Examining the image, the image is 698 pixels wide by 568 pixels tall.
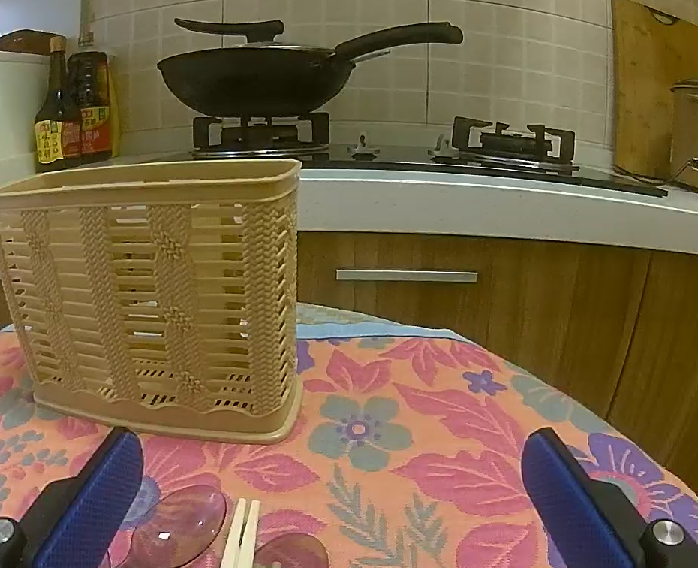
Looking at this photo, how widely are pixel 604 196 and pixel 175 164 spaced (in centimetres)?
41.9

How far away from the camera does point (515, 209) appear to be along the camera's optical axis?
0.435 metres

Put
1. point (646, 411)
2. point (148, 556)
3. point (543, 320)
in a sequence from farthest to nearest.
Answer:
point (646, 411) → point (543, 320) → point (148, 556)

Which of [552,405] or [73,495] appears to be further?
[552,405]

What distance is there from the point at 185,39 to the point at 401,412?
985 mm

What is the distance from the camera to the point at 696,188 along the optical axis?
0.729 meters

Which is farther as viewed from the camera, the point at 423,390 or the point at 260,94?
the point at 260,94

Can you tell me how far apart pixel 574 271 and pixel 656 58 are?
85.7cm

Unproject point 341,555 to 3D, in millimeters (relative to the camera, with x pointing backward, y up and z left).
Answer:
(-178, -119, 3)

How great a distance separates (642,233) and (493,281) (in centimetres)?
18.8

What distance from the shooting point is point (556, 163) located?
2.161 ft

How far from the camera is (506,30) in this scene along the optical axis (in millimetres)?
896

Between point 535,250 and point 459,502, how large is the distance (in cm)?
32.5

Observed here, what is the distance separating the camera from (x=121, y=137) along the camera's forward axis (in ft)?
3.189

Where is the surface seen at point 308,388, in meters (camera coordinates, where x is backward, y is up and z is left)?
(-0.301, -0.069, 0.027)

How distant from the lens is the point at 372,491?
0.216 m

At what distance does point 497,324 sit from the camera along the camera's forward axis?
495mm

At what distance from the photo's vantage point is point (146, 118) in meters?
0.961

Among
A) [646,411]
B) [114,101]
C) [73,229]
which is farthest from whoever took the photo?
[114,101]

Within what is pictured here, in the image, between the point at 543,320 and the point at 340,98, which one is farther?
the point at 340,98

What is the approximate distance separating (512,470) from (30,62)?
1040 millimetres

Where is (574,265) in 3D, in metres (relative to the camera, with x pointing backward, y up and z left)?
(-0.471, 0.023, -0.251)

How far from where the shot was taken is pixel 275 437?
248mm
